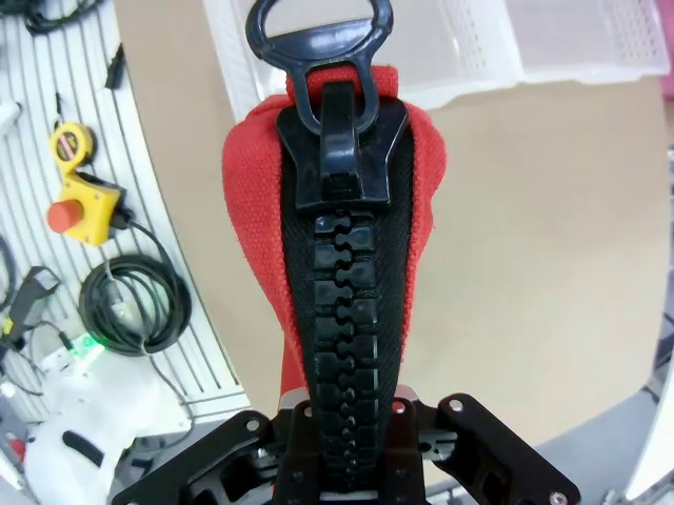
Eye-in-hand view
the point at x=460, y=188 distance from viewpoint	0.350 meters.
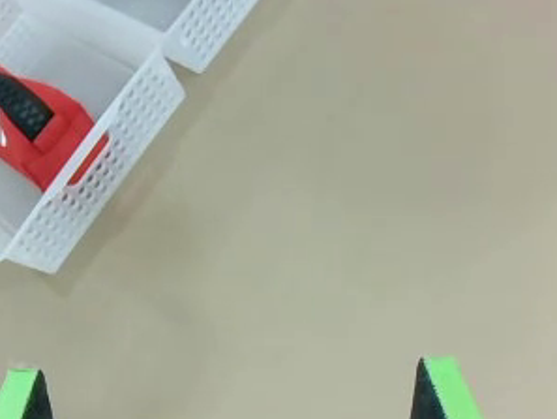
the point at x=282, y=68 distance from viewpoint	0.556 meters.
